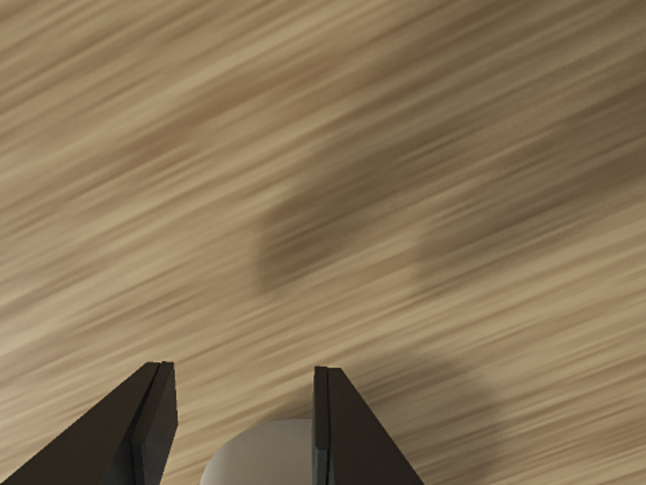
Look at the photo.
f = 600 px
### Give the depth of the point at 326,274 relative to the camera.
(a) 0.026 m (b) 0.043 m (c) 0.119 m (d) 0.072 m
(c) 0.119 m

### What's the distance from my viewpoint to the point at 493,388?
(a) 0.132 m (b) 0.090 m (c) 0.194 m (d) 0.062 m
(a) 0.132 m

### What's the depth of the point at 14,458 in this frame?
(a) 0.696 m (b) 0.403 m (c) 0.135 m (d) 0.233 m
(c) 0.135 m

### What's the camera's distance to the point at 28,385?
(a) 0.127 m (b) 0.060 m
(a) 0.127 m

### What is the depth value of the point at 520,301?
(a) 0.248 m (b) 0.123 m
(b) 0.123 m

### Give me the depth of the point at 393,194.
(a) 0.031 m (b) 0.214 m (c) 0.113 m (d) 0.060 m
(c) 0.113 m

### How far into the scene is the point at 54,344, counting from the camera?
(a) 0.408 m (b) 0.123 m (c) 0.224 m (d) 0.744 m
(b) 0.123 m

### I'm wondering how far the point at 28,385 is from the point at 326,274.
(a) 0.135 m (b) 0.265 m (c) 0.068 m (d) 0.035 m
(c) 0.068 m

